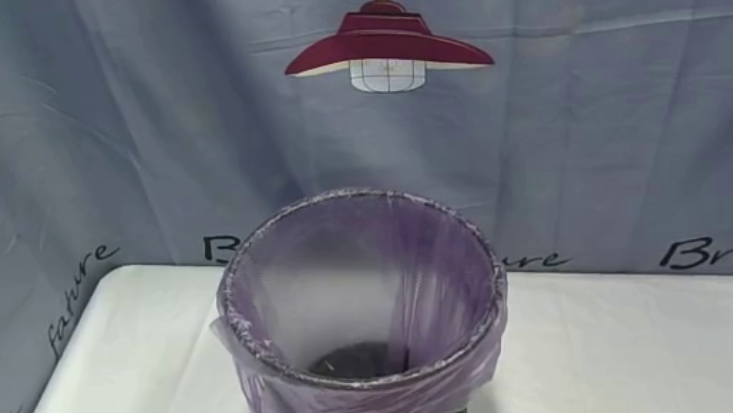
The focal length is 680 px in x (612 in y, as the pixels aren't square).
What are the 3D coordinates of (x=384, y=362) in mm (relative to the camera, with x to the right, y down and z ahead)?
(19, 189, 760)

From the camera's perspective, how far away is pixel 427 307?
0.686 metres

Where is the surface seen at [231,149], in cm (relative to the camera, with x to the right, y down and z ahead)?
(-15.4, -7.2, 76.5)

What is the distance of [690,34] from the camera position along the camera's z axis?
0.631 m

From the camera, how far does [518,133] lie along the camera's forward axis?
717mm

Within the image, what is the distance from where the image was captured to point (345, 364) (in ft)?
2.551

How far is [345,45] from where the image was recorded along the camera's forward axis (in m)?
0.650

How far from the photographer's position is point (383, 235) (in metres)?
0.696

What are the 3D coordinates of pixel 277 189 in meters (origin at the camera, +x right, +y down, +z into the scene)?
(-0.109, -0.024, 0.823)

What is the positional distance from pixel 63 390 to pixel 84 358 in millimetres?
47

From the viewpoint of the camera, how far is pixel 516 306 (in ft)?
2.961

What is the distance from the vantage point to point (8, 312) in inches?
28.42

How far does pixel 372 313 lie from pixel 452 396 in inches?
8.01

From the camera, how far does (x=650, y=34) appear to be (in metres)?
0.633

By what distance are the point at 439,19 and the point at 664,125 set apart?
274 millimetres
